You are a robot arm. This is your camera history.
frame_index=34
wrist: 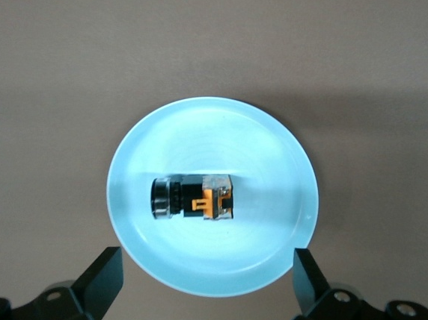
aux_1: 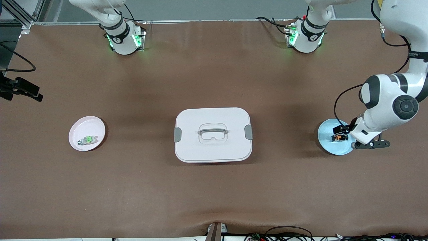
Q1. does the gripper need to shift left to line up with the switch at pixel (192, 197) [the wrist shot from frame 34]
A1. yes

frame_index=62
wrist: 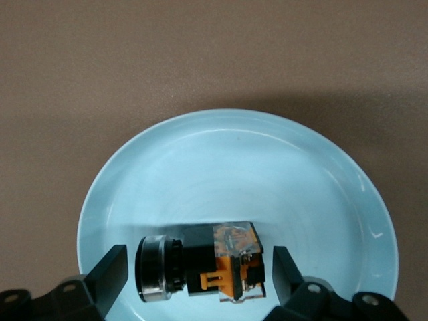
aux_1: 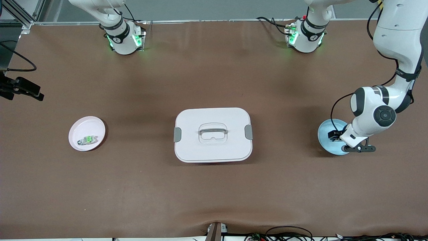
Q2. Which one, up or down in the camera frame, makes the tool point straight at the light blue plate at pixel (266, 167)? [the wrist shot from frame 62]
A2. up

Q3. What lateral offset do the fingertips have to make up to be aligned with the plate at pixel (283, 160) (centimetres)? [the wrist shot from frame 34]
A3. right 6.0 cm

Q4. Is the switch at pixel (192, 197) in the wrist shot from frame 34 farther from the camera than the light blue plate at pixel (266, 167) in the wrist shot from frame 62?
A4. yes

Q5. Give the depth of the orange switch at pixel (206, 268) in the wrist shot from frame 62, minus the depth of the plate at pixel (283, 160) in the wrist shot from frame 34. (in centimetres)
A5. -11.8 cm

